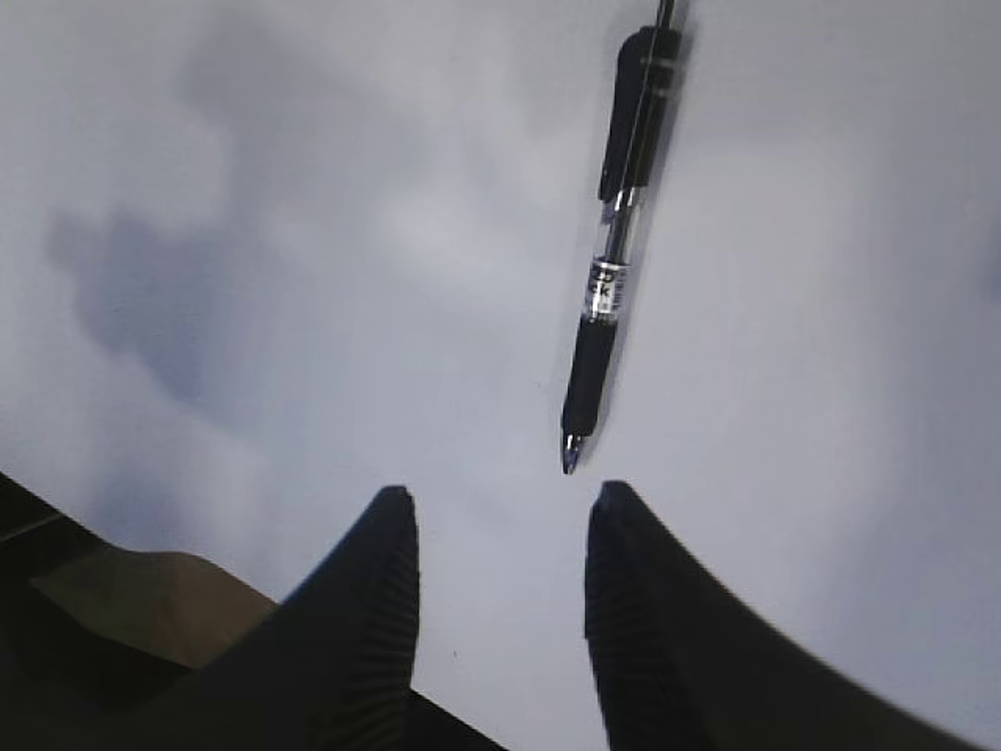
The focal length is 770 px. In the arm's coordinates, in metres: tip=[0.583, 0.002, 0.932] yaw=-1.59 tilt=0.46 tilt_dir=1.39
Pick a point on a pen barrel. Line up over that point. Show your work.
Pen barrel: at (596, 335)
Going straight down, the gripper lands at: (676, 294)
Gap right in the image ≈ -0.021 m
Gap up in the image ≈ -0.013 m
Image right, in the arm's axes = (cos(yaw), sin(yaw)) = (cos(-1.59), sin(-1.59)) = (-0.019, -1.000)
Image up, in the arm's axes = (-sin(yaw), cos(yaw)) = (1.000, -0.019)
Move = gap right × image right + gap up × image up = -0.021 × (-0.019, -1.000) + (-0.013) × (1.000, -0.019) = (-0.013, 0.021) m
New position = tip + move = (0.583, 0.002) + (-0.013, 0.021) = (0.570, 0.023) m
Length of the move = √((-0.013)² + 0.021²) = 0.025 m
Lined up already (within 0.02 m)? 0.025 ≥ 0.02, so no
